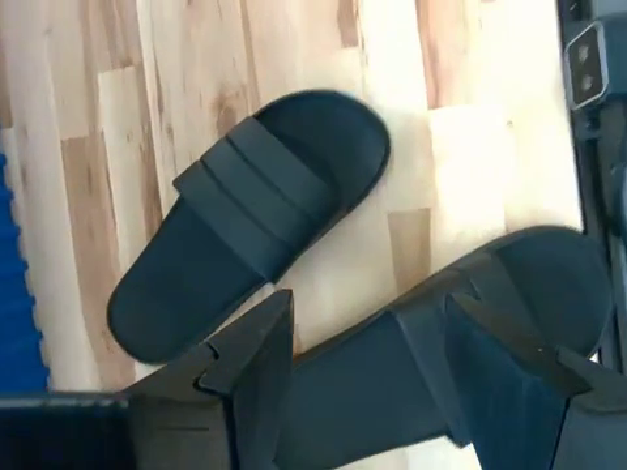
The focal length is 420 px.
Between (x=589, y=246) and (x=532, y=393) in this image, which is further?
(x=589, y=246)

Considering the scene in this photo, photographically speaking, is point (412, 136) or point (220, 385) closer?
point (220, 385)

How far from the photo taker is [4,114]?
0.389 m

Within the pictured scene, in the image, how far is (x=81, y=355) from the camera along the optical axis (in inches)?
14.77

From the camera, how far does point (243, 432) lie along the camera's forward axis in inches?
2.67

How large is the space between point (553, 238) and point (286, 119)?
0.638 ft

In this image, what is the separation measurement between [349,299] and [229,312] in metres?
0.091

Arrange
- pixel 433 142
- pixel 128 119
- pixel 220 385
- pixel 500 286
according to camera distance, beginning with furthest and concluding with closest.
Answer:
pixel 128 119 → pixel 433 142 → pixel 500 286 → pixel 220 385

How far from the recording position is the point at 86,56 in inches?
14.47

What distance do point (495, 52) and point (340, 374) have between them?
0.251 m

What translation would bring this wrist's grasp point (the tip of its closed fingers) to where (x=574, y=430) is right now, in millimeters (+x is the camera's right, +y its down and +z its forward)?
(18, 6, -55)

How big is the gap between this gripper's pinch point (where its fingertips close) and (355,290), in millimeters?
213

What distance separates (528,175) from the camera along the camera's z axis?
0.288 meters

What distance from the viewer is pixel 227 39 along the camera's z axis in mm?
338

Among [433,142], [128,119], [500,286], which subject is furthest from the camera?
[128,119]

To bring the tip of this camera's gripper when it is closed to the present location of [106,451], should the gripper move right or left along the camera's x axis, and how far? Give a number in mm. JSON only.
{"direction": "left", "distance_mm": 34}

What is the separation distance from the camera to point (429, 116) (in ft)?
0.996

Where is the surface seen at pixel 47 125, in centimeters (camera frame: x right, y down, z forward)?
(-23.0, -9.5, 37.8)

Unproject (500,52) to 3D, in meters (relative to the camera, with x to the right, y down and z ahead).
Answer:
(0.133, -0.129, 0.291)

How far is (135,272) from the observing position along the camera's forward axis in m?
0.337

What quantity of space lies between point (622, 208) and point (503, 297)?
4.45 inches

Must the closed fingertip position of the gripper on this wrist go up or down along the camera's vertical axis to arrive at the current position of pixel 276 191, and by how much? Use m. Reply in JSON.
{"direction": "up", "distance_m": 0.048}

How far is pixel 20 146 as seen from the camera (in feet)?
1.265

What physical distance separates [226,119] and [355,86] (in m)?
0.105

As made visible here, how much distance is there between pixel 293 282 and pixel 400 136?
0.450ft

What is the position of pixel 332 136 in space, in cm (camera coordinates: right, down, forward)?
(1.3, -6.8, 29.1)
